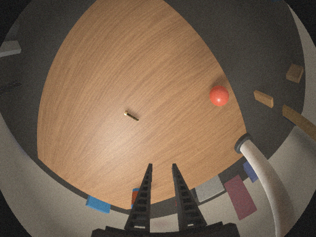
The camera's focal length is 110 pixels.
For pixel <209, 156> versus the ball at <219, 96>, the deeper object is pixel <209, 156>.
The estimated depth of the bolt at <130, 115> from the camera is 238 mm.
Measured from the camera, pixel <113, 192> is 444 mm away.
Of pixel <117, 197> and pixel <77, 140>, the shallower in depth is pixel <77, 140>.
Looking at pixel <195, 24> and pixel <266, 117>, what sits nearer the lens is pixel <195, 24>.
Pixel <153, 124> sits 260 mm from the camera.
